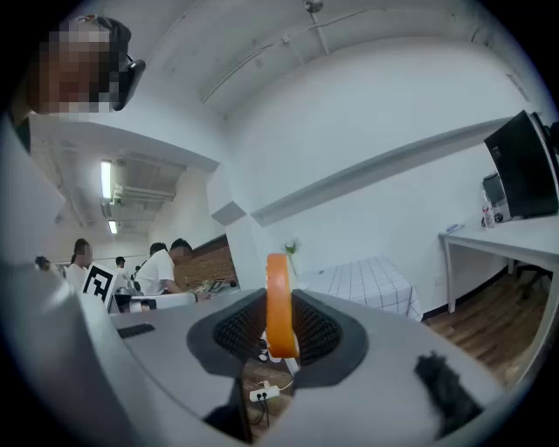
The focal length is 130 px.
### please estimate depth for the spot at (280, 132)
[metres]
I'd say 1.163 metres.

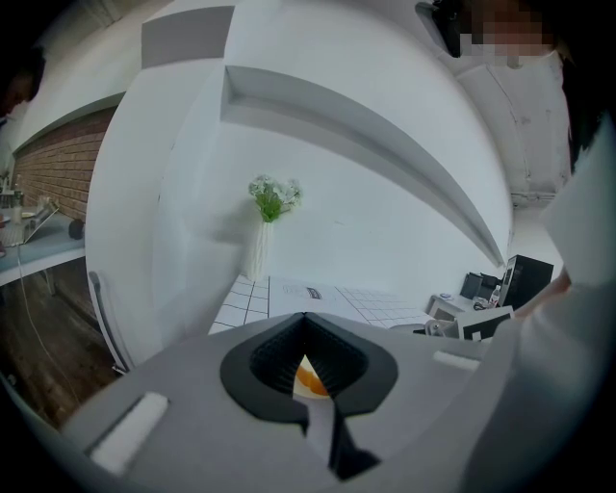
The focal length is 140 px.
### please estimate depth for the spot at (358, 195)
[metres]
I'd say 0.597 metres.

